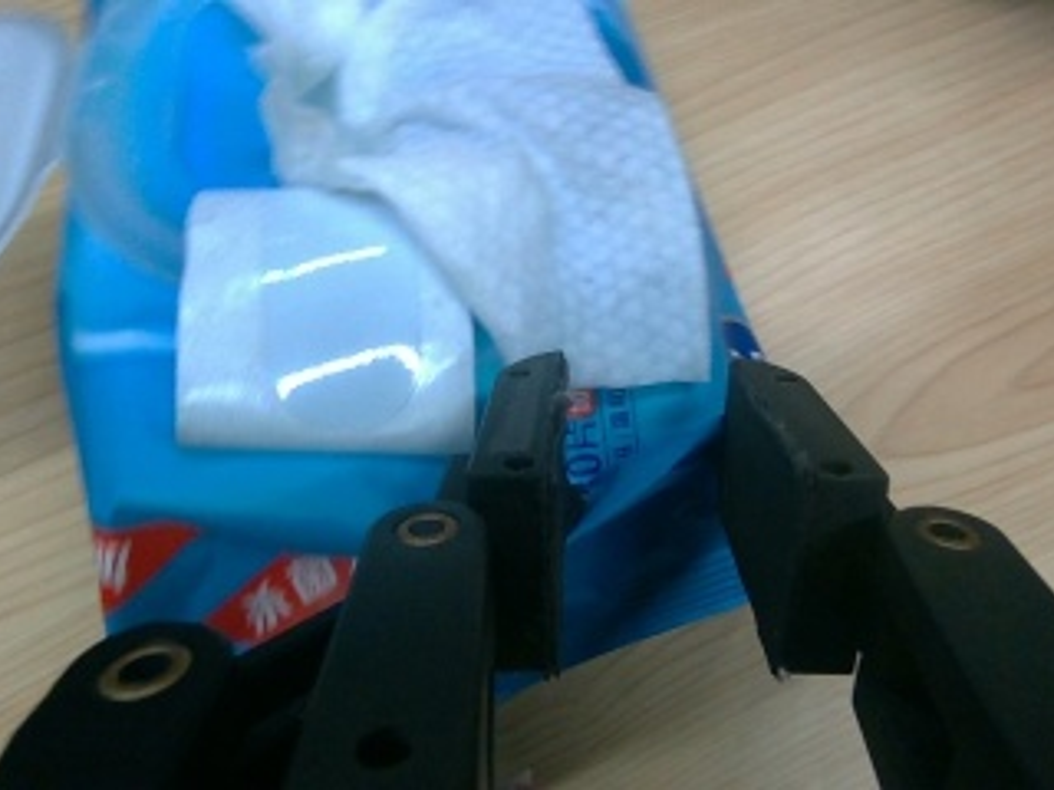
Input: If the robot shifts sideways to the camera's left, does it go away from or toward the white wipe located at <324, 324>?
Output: toward
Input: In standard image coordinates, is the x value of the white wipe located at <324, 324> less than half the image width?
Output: yes
